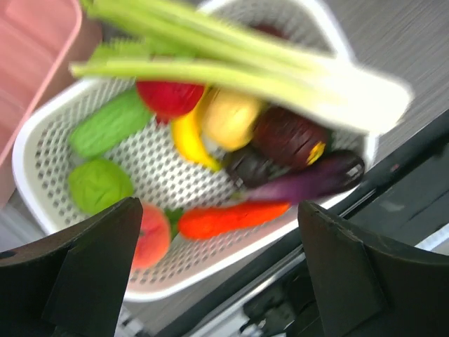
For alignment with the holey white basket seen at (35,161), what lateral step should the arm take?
7.7 inches left
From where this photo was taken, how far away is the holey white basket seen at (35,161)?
Approximately 11.3 inches
